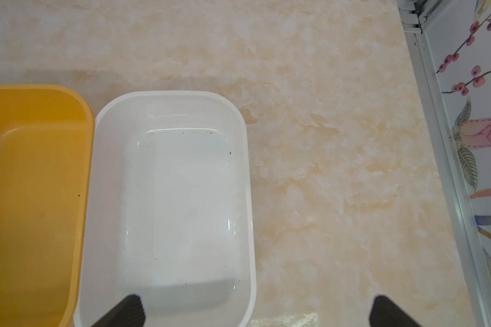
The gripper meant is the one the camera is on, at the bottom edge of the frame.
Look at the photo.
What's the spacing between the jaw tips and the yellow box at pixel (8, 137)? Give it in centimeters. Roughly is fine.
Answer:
38 cm.
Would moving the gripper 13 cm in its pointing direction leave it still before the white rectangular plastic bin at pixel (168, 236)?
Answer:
Yes.
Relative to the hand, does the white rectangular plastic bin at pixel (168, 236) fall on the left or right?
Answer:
Left.
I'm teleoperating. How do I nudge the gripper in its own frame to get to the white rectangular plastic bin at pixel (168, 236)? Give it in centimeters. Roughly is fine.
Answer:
Left: 11 cm, then down: 10 cm, then forward: 17 cm.
